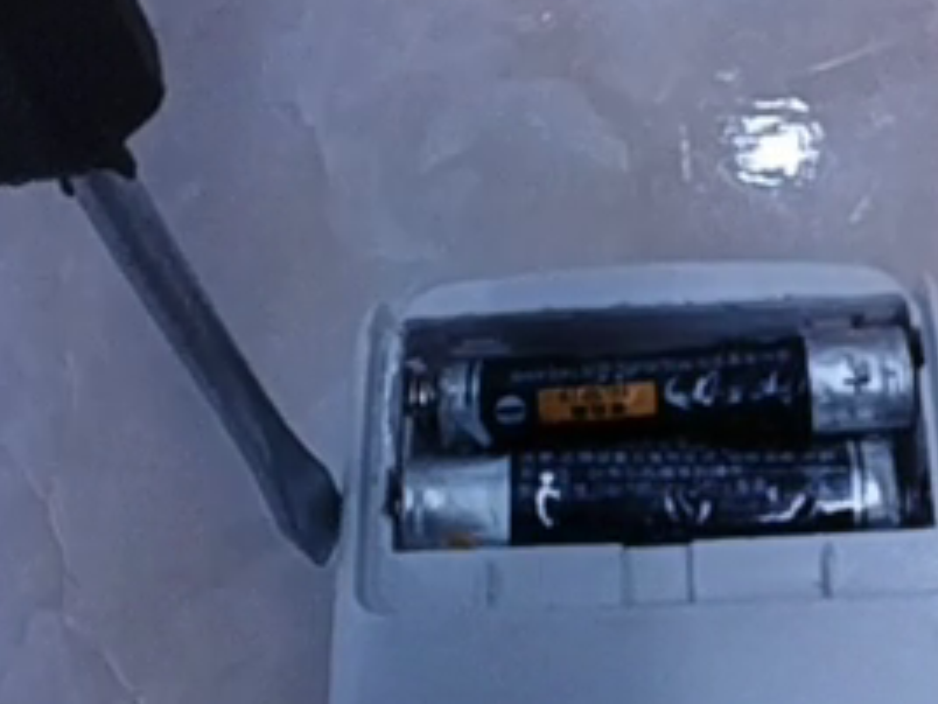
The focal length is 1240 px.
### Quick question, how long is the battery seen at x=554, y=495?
Probably 4.2 cm.

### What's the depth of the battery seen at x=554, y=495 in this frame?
Roughly 10.3 cm from the viewpoint.

